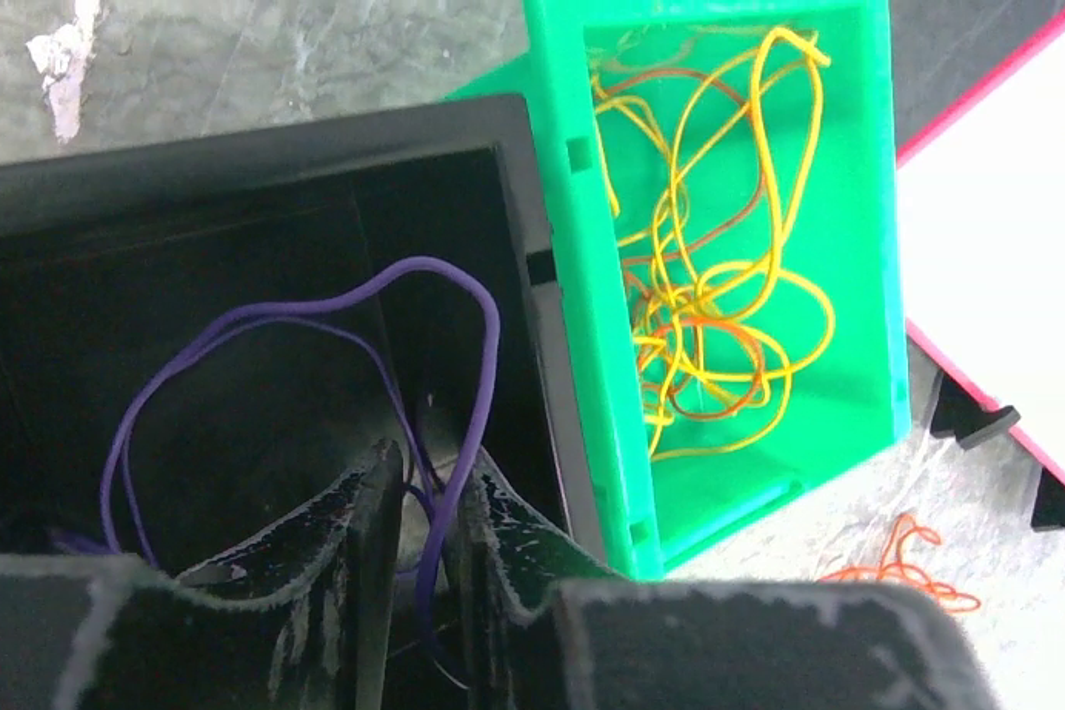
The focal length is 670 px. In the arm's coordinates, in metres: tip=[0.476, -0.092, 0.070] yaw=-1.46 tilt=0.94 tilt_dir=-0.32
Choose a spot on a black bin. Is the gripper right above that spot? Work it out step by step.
Black bin: at (51, 270)
Spot straight below the gripper: (339, 419)
Gap right in the image: about -0.074 m
Gap up in the image: about 0.040 m
Image right, in the arm's axes = (cos(yaw), sin(yaw)) = (cos(-1.46), sin(-1.46)) = (0.111, -0.994)
Image up, in the arm's axes = (-sin(yaw), cos(yaw)) = (0.994, 0.111)
Move = gap right * image right + gap up * image up = -0.074 * (0.111, -0.994) + 0.040 * (0.994, 0.111) = (0.032, 0.078) m
New position = tip + move = (0.476, -0.092) + (0.032, 0.078) = (0.508, -0.014) m
Length of the move = sqrt(0.032^2 + 0.078^2) = 0.084 m
Lined up (within 0.02 m)? 0.084 >= 0.02, so no
